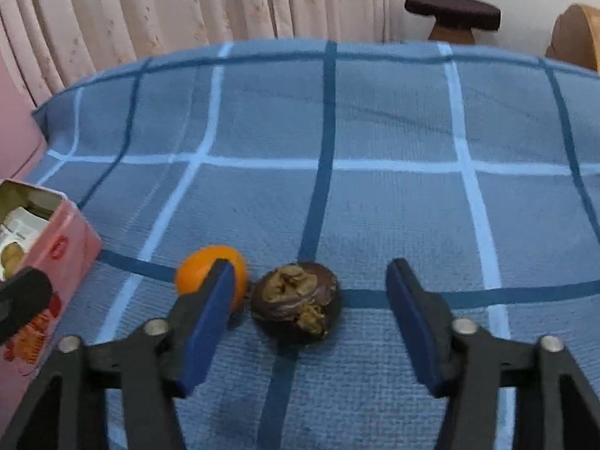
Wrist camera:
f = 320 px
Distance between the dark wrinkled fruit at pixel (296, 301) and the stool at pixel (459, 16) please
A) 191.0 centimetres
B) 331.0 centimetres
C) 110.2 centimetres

A

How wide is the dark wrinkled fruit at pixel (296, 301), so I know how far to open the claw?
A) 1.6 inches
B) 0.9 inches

A

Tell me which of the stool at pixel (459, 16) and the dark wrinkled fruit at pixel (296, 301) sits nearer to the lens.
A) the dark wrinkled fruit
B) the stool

A

